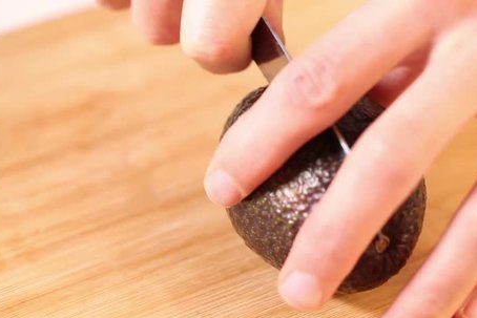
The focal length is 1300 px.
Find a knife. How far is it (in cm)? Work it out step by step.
Pixel: (276, 60)
Opposite edges: (253, 29), (347, 154)
Span in pixels = sqrt((347 - 253)^2 + (154 - 29)^2) = 156 px
Actual span ≈ 5.5 cm
Depth = focal length * actual span / span in pixels = 1300 * 5.5 / 156 = 45.8 cm
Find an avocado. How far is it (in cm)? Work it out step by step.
Pixel: (307, 188)
Opposite edges: (223, 133), (410, 251)
Span in pixels = sqrt((410 - 223)^2 + (251 - 133)^2) = 221 px
Actual span ≈ 7.5 cm
Depth = focal length * actual span / span in pixels = 1300 * 7.5 / 221 = 44.1 cm
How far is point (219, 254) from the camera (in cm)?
49.9
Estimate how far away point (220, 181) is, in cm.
42.9
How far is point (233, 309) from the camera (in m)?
0.47
